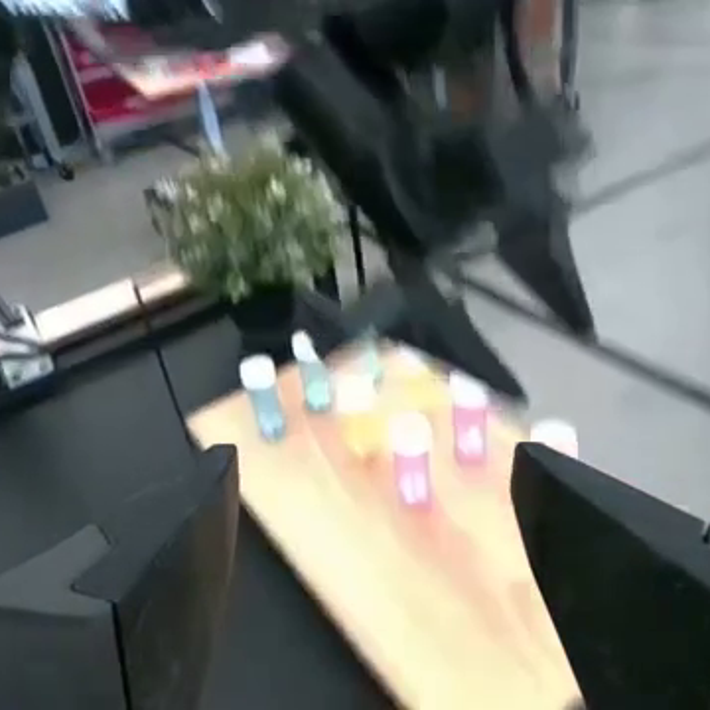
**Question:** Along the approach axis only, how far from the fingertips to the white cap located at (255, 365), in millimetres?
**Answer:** 360 mm

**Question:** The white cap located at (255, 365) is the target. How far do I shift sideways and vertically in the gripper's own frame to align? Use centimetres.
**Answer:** left: 5.5 cm / down: 12.3 cm

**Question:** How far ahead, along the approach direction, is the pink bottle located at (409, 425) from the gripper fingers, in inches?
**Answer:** 10.9 in

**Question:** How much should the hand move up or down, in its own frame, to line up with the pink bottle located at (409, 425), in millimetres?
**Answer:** down: 131 mm

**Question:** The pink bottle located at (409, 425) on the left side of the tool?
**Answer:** no

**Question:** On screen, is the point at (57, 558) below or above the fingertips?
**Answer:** below

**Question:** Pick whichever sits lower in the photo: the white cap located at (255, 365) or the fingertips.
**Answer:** the fingertips

